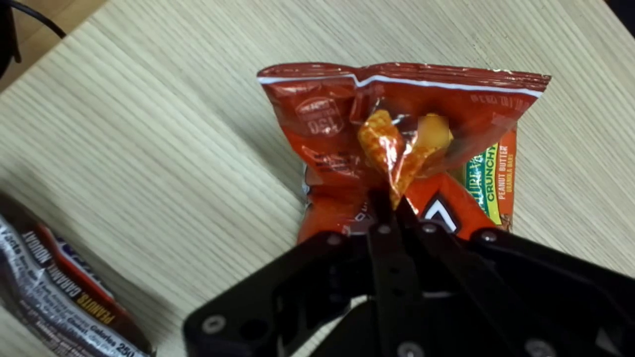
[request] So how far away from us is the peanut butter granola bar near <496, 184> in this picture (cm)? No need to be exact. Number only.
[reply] 23
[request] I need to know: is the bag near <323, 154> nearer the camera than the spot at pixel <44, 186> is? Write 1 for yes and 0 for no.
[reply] 1
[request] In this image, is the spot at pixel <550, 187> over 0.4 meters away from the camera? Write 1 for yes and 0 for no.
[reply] 0
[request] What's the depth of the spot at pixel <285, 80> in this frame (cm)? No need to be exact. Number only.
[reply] 14
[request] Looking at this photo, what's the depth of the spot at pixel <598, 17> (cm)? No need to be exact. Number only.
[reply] 29
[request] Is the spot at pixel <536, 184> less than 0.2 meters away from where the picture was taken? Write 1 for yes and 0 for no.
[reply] 0
